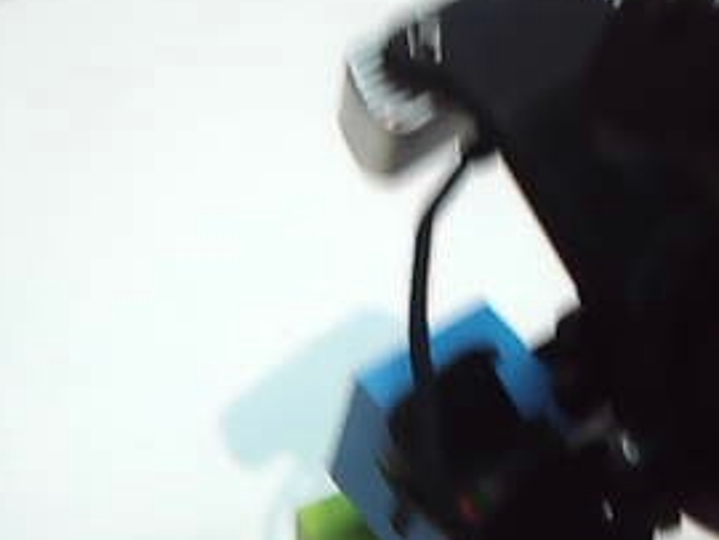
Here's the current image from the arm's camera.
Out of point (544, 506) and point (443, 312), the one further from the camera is point (443, 312).
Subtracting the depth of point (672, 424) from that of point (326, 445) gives 20.7 centimetres.
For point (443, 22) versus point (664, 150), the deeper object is point (443, 22).
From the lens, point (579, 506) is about 25.4 centimetres away.
